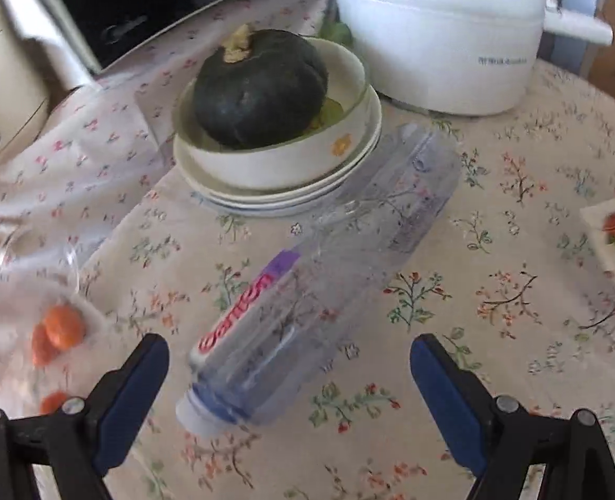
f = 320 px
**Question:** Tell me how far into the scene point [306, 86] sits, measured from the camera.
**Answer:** 7.5 in

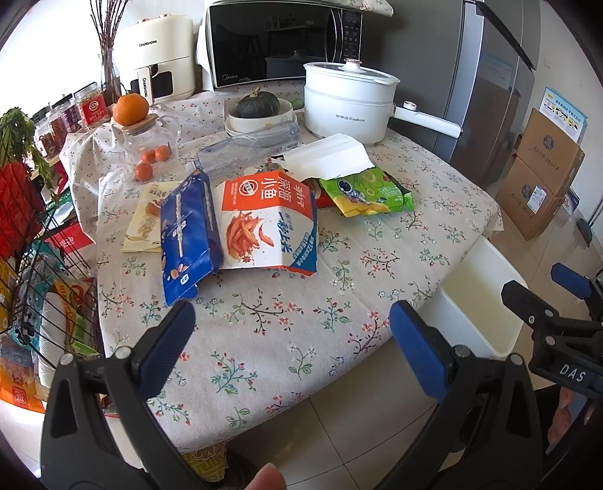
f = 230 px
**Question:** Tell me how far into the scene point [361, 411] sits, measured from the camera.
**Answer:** 15.6 in

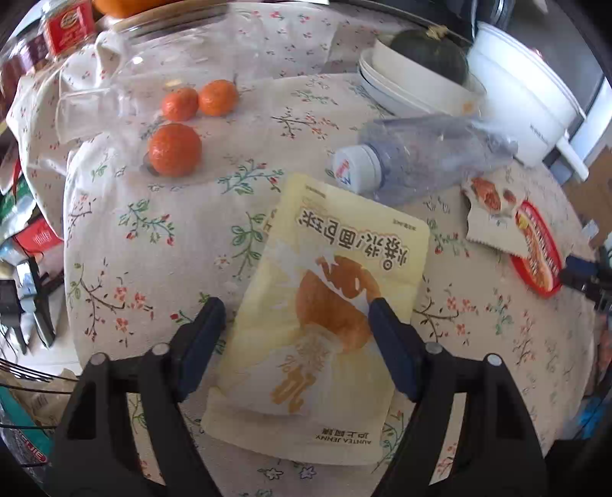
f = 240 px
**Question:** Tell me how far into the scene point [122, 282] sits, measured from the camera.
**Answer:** 4.6 in

